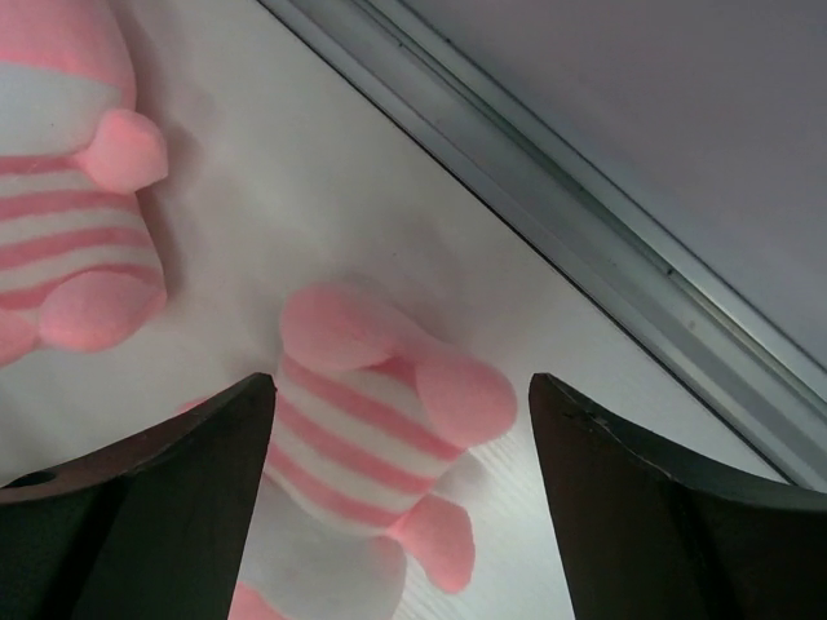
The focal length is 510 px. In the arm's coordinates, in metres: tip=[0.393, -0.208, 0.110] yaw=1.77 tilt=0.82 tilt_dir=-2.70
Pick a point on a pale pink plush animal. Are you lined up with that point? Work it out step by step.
Pale pink plush animal: at (380, 406)
Spot straight below the gripper: (434, 356)
Offset right in the image ≈ -0.018 m
Offset up in the image ≈ -0.018 m
Image right, in the arm's axes = (cos(yaw), sin(yaw)) = (cos(1.77), sin(1.77)) = (-0.198, 0.980)
Image up, in the arm's axes = (-sin(yaw), cos(yaw)) = (-0.980, -0.198)
Move = offset right · image right + offset up · image up = -0.018 · (-0.198, 0.980) + (-0.018) · (-0.980, -0.198) = (0.021, -0.014) m
New position = tip + move = (0.393, -0.208) + (0.021, -0.014) = (0.414, -0.222) m
Length of the move = √(0.021² + (-0.014)²) = 0.025 m
Lined up (within 0.02 m)? 0.025 ≥ 0.02, so no
